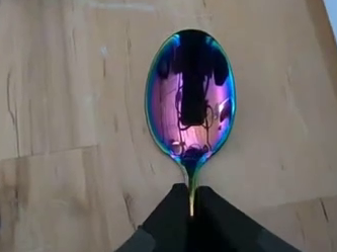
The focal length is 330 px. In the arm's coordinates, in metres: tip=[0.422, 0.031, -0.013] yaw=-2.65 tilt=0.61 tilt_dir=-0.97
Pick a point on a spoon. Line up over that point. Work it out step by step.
Spoon: at (190, 92)
Where the gripper would land: (193, 201)
Error right in the picture ≈ 0.000 m
Error up in the picture ≈ 0.033 m
Picture right, in the arm's axes = (cos(yaw), sin(yaw)) = (cos(-2.65), sin(-2.65)) = (-0.882, -0.472)
Picture up, in the arm's axes = (-sin(yaw), cos(yaw)) = (0.472, -0.882)
Move = error right × picture right + error up × picture up = 0.000 × (-0.882, -0.472) + 0.033 × (0.472, -0.882) = (0.016, -0.029) m
Goal = tip + move = (0.422, 0.031) + (0.016, -0.029) = (0.438, 0.002) m
Distance to move = √(0.016² + (-0.029)²) = 0.033 m
Lined up before the move (within 0.02 m)? 0.033 ≥ 0.02, so no
